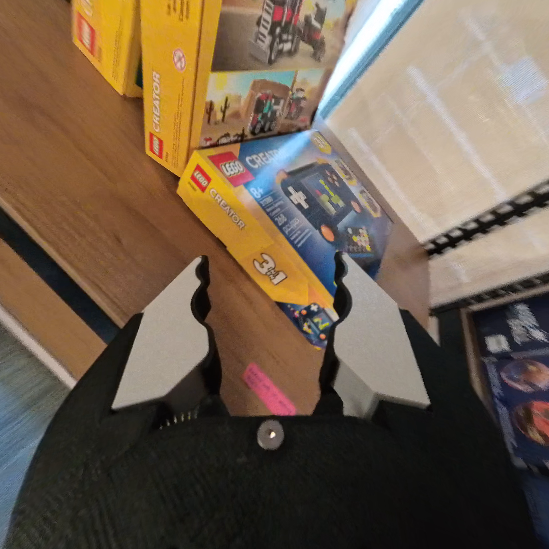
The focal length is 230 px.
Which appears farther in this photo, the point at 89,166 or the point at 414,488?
the point at 89,166

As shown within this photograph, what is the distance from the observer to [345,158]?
52.7cm

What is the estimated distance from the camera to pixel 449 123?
459mm

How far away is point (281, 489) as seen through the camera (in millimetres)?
43

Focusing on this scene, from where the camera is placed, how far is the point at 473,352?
1.541 ft

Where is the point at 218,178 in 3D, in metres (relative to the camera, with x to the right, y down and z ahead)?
(-0.041, -0.070, 0.169)

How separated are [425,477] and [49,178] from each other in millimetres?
220

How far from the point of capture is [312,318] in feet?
0.64

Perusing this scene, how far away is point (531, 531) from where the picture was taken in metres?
0.04

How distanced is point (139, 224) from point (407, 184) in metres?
0.58

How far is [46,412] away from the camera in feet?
2.88

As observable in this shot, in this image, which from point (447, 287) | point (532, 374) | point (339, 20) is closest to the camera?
point (339, 20)

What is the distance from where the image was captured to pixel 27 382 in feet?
2.90

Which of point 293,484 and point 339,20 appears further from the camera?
point 339,20

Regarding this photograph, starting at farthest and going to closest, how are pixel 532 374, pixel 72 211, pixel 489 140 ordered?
pixel 489 140 → pixel 532 374 → pixel 72 211

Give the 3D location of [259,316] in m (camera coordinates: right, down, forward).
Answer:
(-0.013, 0.036, 0.193)

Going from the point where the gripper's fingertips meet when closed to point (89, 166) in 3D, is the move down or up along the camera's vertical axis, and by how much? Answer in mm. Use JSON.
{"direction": "up", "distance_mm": 63}

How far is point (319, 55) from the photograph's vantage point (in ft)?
0.84

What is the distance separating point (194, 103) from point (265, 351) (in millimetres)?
184

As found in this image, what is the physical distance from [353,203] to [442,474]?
0.970 ft

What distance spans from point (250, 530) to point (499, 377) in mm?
589

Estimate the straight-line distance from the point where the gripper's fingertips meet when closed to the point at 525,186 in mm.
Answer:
596

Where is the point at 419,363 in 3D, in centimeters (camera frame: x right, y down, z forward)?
(4.3, 2.7, 6.9)

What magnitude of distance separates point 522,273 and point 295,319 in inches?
24.39

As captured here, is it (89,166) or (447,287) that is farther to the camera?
(447,287)

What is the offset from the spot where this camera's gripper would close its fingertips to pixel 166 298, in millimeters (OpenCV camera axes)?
(-44, 23, -57)

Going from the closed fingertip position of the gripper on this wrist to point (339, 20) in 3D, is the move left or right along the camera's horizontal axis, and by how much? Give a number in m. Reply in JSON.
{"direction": "right", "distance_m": 0.073}
